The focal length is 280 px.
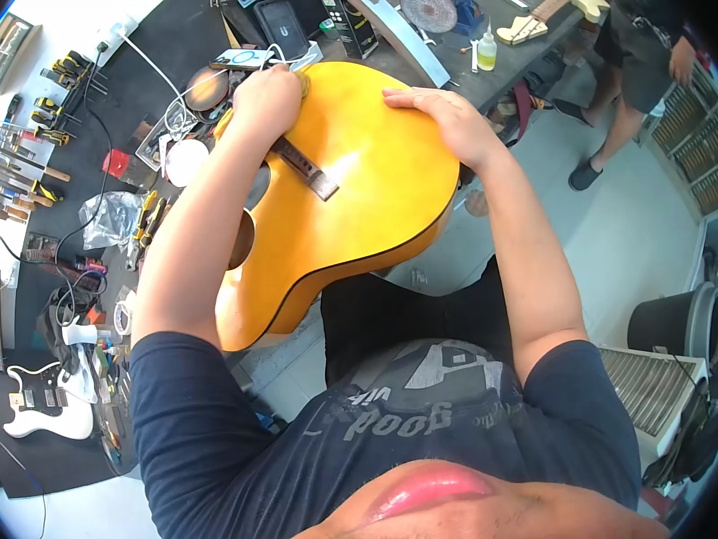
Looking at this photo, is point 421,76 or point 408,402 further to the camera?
point 421,76

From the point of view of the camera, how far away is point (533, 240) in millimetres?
265

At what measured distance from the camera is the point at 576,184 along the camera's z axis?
98.3 centimetres

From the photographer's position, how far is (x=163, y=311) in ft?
0.715

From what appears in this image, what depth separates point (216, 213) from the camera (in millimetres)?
247

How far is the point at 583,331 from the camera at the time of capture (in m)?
0.271

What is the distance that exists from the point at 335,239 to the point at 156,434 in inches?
11.20

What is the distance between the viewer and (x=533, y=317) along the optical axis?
29.1cm

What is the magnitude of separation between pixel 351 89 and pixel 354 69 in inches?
1.91

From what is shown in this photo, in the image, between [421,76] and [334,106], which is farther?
[421,76]

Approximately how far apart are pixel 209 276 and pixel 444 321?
46.3cm

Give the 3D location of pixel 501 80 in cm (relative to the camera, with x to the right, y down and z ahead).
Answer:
(29.2, -37.5, 40.2)

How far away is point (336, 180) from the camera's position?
0.331m

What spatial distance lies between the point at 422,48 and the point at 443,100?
0.831ft

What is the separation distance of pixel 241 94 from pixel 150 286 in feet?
0.857

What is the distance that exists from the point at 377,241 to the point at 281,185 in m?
0.151

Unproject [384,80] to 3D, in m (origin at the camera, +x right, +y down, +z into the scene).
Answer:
(0.041, -0.270, 0.328)

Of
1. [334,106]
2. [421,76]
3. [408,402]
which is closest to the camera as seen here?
[408,402]

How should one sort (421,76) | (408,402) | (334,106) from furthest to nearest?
(421,76)
(334,106)
(408,402)

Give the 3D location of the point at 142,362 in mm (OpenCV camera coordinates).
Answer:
(-197, 86, 184)

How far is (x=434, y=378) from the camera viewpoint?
325 mm

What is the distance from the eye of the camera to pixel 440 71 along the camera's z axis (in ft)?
1.285

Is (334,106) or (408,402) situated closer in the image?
(408,402)
